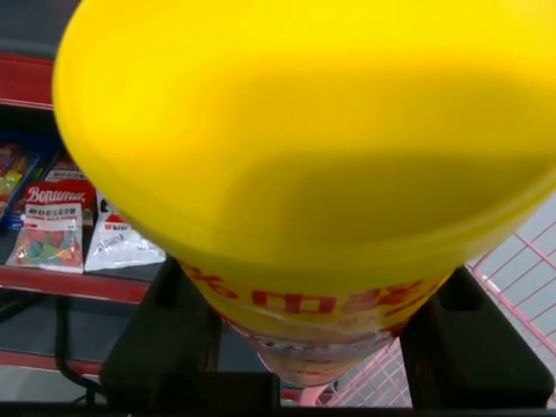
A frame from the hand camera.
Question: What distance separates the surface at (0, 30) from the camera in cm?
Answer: 30.5 centimetres.

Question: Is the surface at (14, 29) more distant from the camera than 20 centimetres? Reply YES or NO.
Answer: YES.

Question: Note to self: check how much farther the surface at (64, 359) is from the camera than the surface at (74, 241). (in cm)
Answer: 28.7 centimetres.

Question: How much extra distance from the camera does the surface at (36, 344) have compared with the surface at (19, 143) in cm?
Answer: 20.7 centimetres.

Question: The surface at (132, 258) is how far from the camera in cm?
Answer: 64.5 centimetres.

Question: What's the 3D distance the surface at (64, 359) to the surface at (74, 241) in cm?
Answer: 46.5 centimetres.

